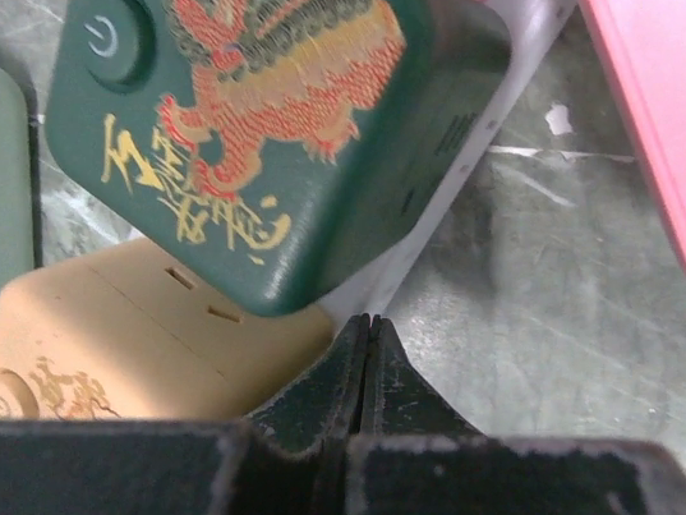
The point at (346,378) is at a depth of 9.7 centimeters.
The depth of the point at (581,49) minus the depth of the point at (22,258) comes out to -11.1 centimeters.
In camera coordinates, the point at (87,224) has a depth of 23.6 centimeters.
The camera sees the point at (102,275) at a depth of 12.4 centimeters.
